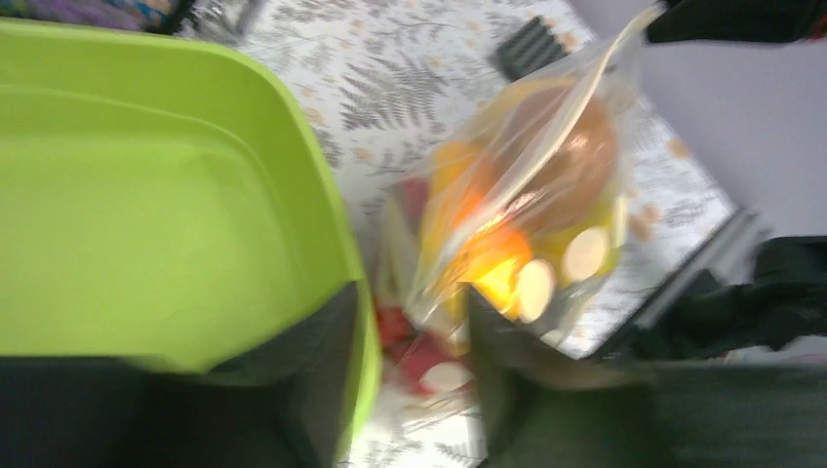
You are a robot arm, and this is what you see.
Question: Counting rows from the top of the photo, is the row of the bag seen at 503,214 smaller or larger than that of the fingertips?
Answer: Smaller

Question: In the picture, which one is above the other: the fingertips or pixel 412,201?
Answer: Pixel 412,201

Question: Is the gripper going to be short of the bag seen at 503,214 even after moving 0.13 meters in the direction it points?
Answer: No

